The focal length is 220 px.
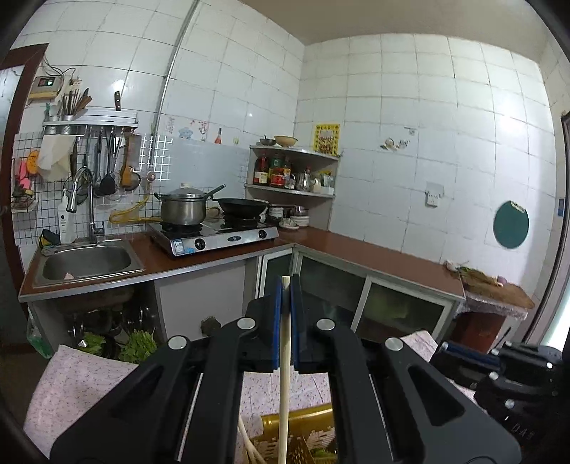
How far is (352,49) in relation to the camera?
1518 millimetres

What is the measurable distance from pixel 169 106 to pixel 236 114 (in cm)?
54.8

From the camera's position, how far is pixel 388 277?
106.1cm

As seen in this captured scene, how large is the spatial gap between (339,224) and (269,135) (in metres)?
0.986

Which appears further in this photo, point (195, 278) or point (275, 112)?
point (275, 112)

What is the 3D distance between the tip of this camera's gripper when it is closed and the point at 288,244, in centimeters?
125.5

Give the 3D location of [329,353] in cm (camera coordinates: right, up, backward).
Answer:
(1.5, -4.3, -6.6)

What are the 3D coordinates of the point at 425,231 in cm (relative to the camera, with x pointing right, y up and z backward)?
(104.8, -2.4, -139.5)

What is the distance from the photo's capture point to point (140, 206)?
3.620ft

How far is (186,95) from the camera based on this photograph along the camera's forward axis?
1.140m

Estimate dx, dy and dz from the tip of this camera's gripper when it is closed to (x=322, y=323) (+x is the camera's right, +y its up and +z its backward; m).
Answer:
(0.014, -0.001, 0.054)

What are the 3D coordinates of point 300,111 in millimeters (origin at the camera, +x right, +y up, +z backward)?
(158, 1167, -1974)

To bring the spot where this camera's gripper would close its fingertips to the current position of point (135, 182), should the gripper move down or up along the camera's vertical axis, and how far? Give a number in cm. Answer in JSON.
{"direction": "up", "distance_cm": 29.2}

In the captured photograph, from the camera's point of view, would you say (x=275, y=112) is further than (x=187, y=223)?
Yes

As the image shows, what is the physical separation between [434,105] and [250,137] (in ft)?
4.979

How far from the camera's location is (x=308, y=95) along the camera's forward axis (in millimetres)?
1893

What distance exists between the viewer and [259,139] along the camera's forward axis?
5.721ft

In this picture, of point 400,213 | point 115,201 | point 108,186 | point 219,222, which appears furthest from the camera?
point 400,213

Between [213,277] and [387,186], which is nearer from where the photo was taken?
[213,277]

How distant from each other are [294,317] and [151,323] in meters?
1.170

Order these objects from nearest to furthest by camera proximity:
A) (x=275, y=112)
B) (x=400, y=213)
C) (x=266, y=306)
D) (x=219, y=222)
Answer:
1. (x=266, y=306)
2. (x=219, y=222)
3. (x=400, y=213)
4. (x=275, y=112)

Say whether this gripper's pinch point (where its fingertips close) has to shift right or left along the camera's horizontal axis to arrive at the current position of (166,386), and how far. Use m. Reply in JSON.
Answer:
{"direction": "left", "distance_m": 0.033}

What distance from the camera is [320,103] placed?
1827 mm

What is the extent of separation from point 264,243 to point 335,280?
0.497 m

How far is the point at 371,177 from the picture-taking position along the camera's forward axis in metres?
1.630

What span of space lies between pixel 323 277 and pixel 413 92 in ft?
5.251

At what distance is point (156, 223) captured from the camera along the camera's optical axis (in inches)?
42.53
